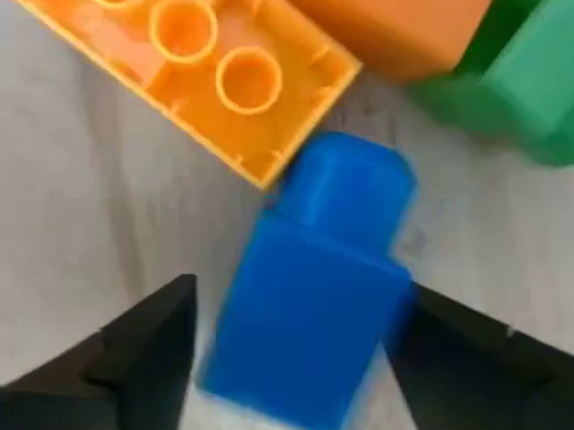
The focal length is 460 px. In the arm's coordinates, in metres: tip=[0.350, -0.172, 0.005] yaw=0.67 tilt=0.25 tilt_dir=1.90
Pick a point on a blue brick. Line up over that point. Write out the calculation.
Blue brick: at (309, 295)
Going straight down, the gripper lands at: (284, 288)
Error right in the picture ≈ 0.000 m
Error up in the picture ≈ 0.006 m
Picture right, in the arm's axes = (cos(yaw), sin(yaw)) = (cos(0.67), sin(0.67)) = (0.784, 0.621)
Picture up, in the arm's axes = (-sin(yaw), cos(yaw)) = (-0.621, 0.784)
Move = error right × picture right + error up × picture up = 0.000 × (0.784, 0.621) + 0.006 × (-0.621, 0.784) = (-0.004, 0.005) m
Goal = tip + move = (0.350, -0.172) + (-0.004, 0.005) = (0.346, -0.167) m
Length of the move = √((-0.004)² + 0.005²) = 0.006 m
Lined up before moving (within 0.02 m)? 0.006 < 0.02, so yes
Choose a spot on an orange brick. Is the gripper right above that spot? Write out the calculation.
Orange brick: at (184, 49)
Going straight down, the gripper lands at: (284, 288)
Error right in the picture ≈ -0.022 m
Error up in the picture ≈ 0.051 m
Picture right, in the arm's axes = (cos(yaw), sin(yaw)) = (cos(0.67), sin(0.67)) = (0.784, 0.621)
Picture up, in the arm's axes = (-sin(yaw), cos(yaw)) = (-0.621, 0.784)
Move = error right × picture right + error up × picture up = -0.022 × (0.784, 0.621) + 0.051 × (-0.621, 0.784) = (-0.049, 0.026) m
Goal = tip + move = (0.350, -0.172) + (-0.049, 0.026) = (0.301, -0.146) m
Length of the move = √((-0.049)² + 0.026²) = 0.055 m
Lined up (within 0.02 m)? 0.055 ≥ 0.02, so no
